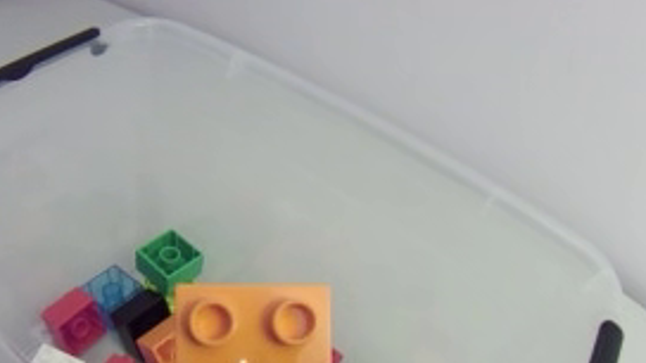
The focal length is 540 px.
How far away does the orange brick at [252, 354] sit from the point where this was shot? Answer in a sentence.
The estimated depth of the orange brick at [252, 354] from the camera is 9.9 centimeters.
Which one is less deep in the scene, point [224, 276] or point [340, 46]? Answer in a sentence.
For point [224, 276] versus point [340, 46], closer to the camera is point [224, 276].
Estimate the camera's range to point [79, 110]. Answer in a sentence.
The scene depth at point [79, 110] is 26.4 centimeters.
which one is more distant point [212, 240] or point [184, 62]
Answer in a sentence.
Of point [212, 240] and point [184, 62], the more distant from the viewpoint is point [212, 240].
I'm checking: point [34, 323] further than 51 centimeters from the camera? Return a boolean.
False
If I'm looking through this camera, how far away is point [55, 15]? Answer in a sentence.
Measured from the camera, point [55, 15] is 66.2 centimeters away.
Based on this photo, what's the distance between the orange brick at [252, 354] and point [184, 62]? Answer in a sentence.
Point [184, 62] lies at a distance from the orange brick at [252, 354] of about 21.8 centimeters.
